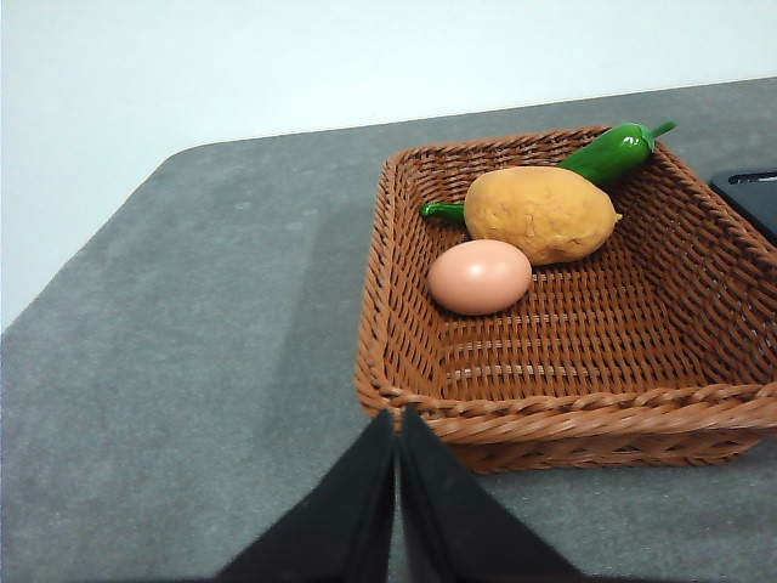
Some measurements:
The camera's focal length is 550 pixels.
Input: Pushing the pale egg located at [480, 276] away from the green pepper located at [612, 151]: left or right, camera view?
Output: left
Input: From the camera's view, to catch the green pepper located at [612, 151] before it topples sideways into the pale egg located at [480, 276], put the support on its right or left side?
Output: left
